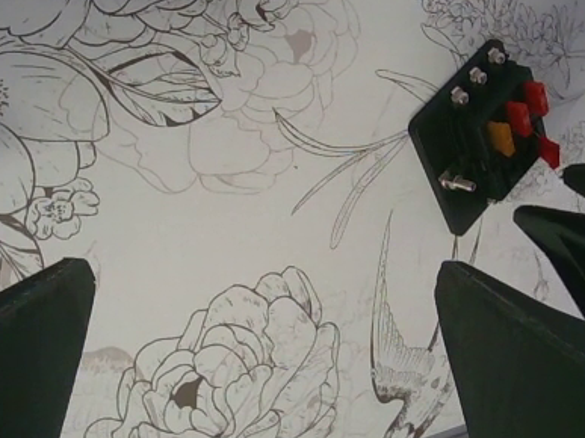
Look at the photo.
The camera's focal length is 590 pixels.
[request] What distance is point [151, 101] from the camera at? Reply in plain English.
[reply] 202mm or so.
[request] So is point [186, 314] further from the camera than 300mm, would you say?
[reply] no
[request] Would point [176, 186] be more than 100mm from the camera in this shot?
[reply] yes
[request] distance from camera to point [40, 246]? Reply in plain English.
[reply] Maybe 195mm.
